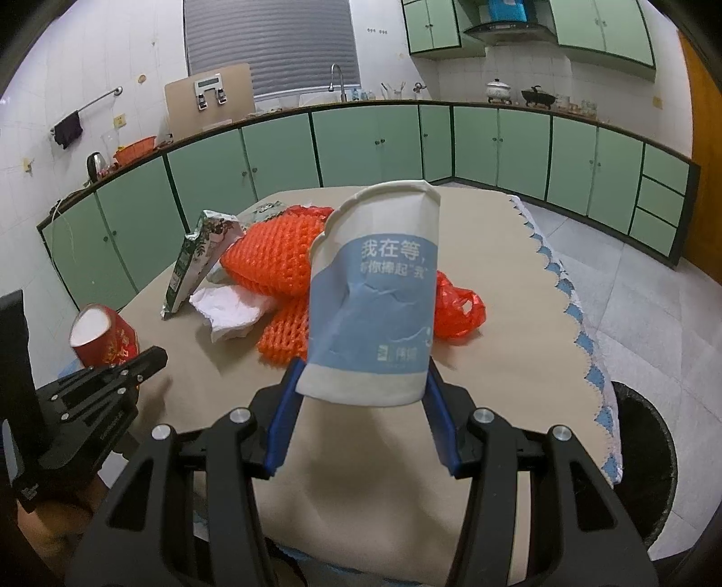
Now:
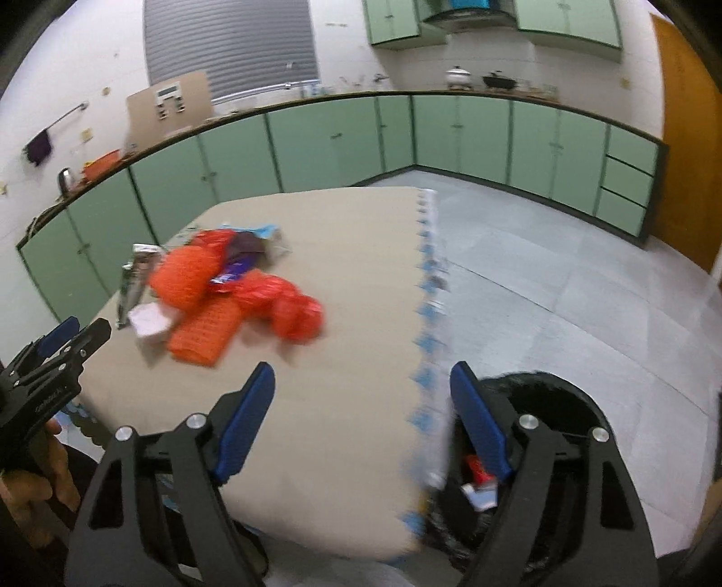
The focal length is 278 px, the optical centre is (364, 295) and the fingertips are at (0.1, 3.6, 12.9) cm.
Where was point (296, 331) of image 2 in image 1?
[459, 328]
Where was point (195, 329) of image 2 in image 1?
[302, 323]
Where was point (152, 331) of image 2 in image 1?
[233, 322]
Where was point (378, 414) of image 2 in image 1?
[568, 417]
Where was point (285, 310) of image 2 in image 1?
[451, 301]
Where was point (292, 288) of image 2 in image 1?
[445, 279]
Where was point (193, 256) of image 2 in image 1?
[300, 226]
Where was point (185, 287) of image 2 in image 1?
[290, 264]
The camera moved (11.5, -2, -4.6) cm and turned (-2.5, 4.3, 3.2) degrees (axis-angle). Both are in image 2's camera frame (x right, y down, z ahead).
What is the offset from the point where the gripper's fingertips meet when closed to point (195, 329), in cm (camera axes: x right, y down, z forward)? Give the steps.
Match in image 1: (302, 323)
Lens distortion: too large to triangulate
Estimated depth: about 24.2 cm
Right of the camera: about -17.1 cm
Down from the camera: about 3.5 cm
From the fingertips = (right, down, depth) - fingertips = (-17.1, 3.5, 24.2) - (0.1, 3.6, 12.9) = (-17.2, -0.1, 11.3) cm
Between the fingers? no
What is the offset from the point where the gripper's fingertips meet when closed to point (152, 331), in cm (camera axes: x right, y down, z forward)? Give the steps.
Match in image 1: (233, 322)
Lens distortion: too large to triangulate
Estimated depth: about 22.8 cm
Right of the camera: about -22.4 cm
Down from the camera: about 3.8 cm
From the fingertips = (right, down, depth) - fingertips = (-22.4, 3.8, 22.8) - (0.1, 3.6, 12.9) = (-22.5, 0.2, 9.9) cm
Between the fingers? no
